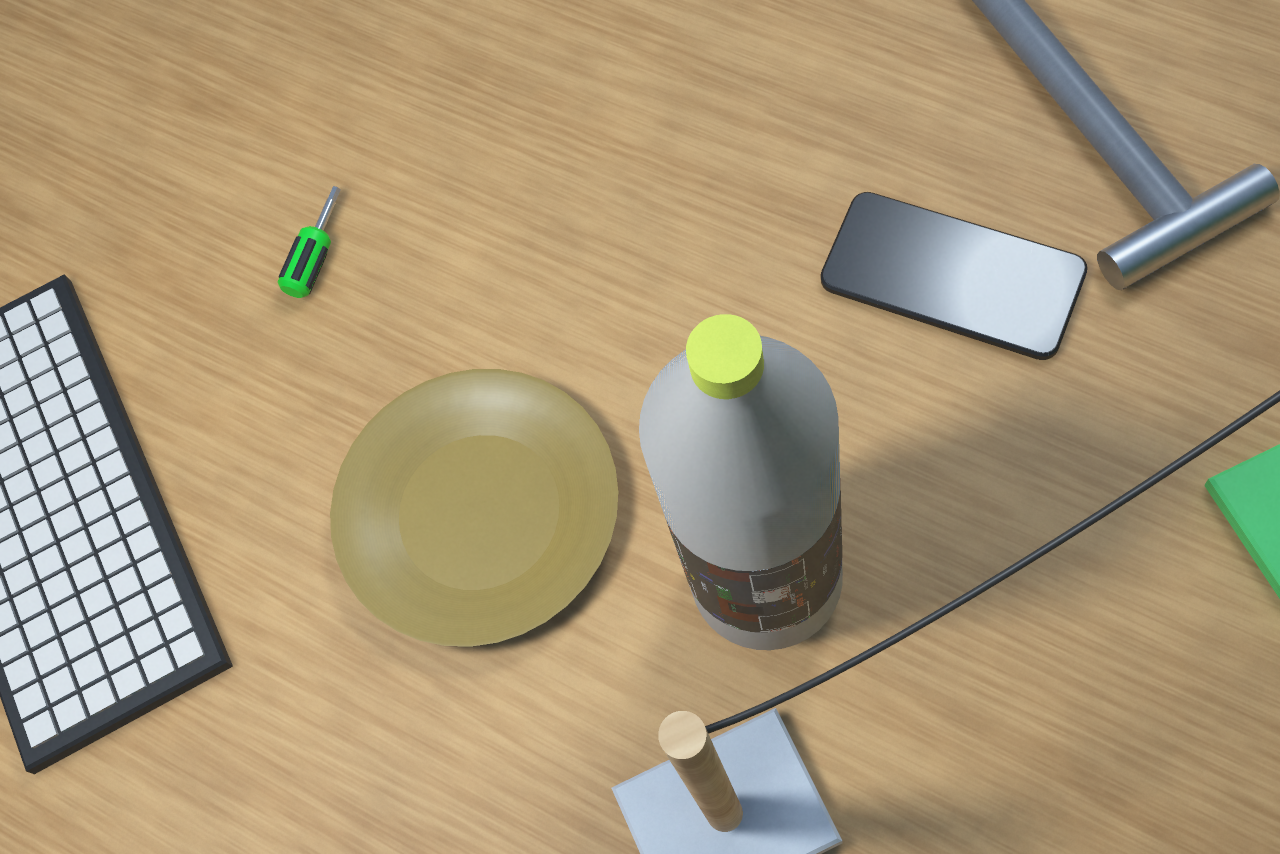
1. What is the true 3D distance from the phone seen at <955, 275> to the plate seen at <474, 507> in cm?
32.5 cm
2. How far is pixel <699, 15> from me, looking through this camera in cm?
104.4 cm
3. the depth at the plate seen at <474, 507> in cm?
92.5 cm
